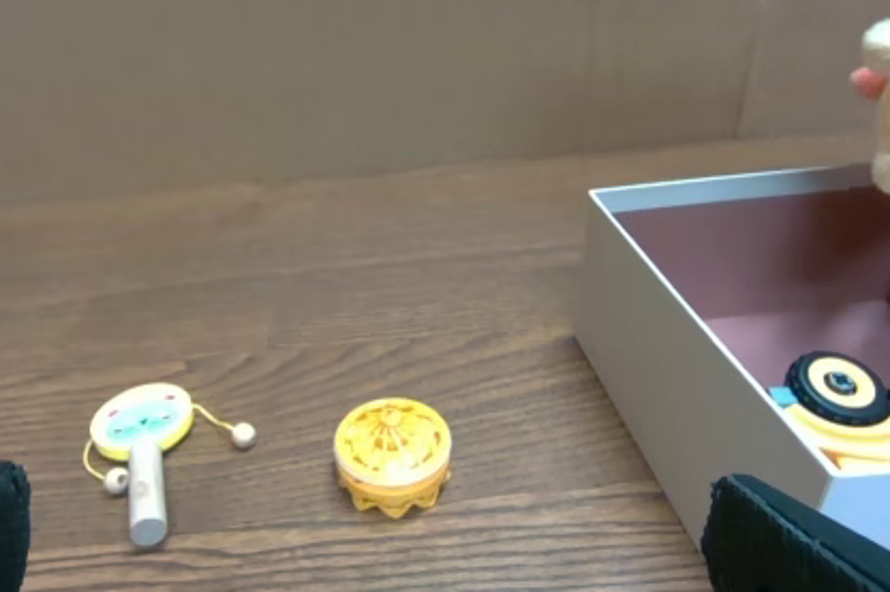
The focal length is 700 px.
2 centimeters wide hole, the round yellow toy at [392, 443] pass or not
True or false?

false

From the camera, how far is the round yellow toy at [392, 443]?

30.4 centimeters

